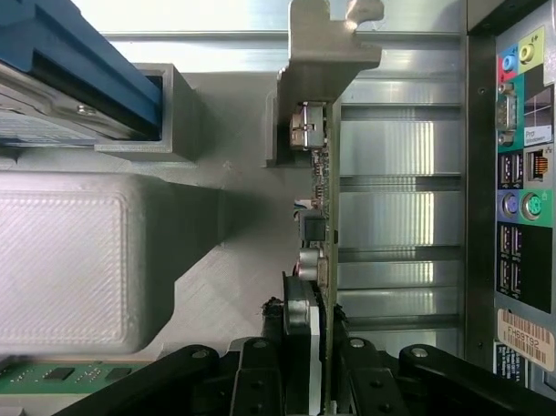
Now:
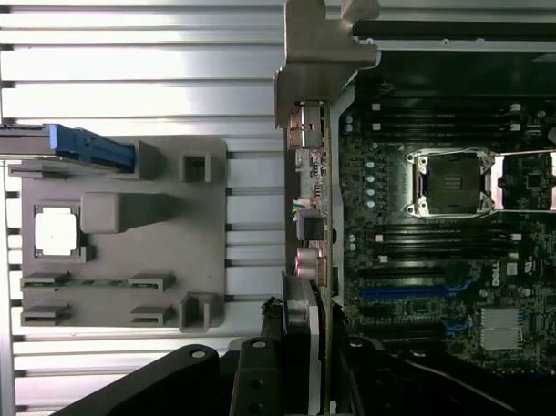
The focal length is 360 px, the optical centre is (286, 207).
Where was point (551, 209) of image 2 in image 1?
out of view
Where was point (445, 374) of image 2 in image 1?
on the gripper
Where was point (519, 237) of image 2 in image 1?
out of view
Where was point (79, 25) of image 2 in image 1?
out of view
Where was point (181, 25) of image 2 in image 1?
out of view
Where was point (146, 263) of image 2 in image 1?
[180, 328]
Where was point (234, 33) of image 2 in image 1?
out of view
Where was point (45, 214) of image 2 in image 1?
out of view
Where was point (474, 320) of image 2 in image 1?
out of view
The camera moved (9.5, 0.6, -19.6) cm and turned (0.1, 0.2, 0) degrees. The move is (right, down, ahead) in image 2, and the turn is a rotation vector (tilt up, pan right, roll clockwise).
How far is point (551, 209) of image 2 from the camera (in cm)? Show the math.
Match in image 1: out of view, so can't triangulate
Depth by eye ≈ 34.4 cm
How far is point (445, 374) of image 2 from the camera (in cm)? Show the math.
Match in image 1: it moves with the camera, so can't triangulate
Depth by eye ≈ 9.1 cm
